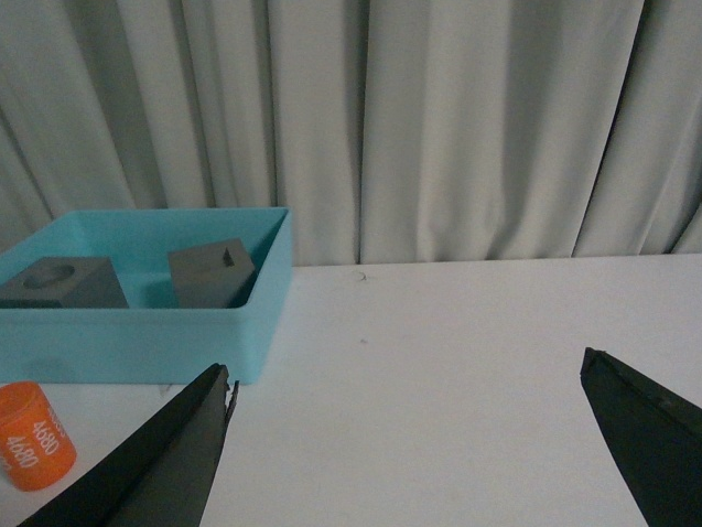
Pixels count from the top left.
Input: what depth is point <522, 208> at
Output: 0.61 meters
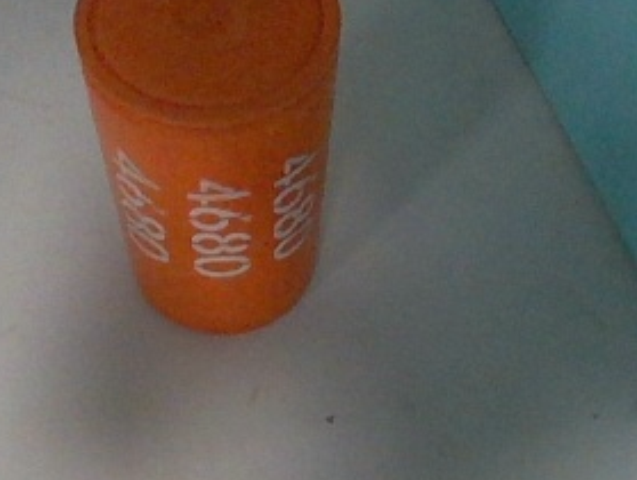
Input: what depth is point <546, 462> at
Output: 0.21 meters
